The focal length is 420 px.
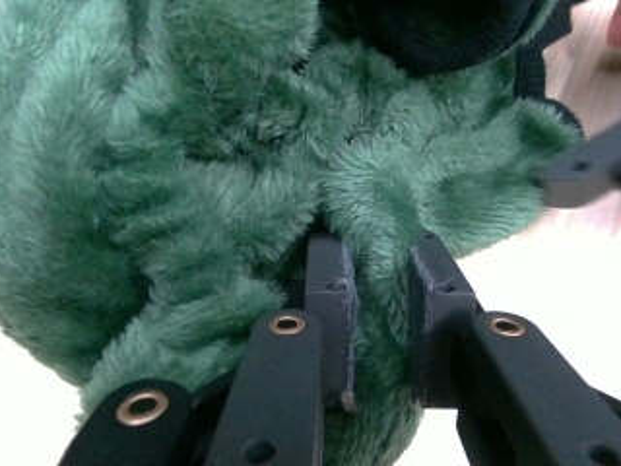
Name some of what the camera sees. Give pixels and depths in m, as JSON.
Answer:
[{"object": "cloth", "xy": [214, 166], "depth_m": 0.096}]

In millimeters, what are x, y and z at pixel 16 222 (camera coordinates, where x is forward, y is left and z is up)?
(82, 55, 2)

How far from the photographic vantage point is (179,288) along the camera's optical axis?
7.9 cm

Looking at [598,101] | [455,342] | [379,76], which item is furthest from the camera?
[598,101]

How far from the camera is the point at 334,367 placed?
73 millimetres

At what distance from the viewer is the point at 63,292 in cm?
7.6

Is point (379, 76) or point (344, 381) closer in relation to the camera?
point (344, 381)

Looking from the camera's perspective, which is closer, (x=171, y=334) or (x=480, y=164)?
(x=171, y=334)

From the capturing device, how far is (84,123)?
0.08 meters

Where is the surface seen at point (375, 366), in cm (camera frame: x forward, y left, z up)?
(7.9, -1.2, -2.5)

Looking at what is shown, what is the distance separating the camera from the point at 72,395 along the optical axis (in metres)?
0.10

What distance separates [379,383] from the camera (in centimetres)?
7.8

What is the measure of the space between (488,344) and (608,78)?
0.16 m

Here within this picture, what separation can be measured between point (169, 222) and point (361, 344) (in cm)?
4.6

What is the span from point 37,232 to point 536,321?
0.407ft

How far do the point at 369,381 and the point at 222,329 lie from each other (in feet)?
0.10

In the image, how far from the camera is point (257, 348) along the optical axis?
0.203 ft

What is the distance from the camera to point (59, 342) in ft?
0.26
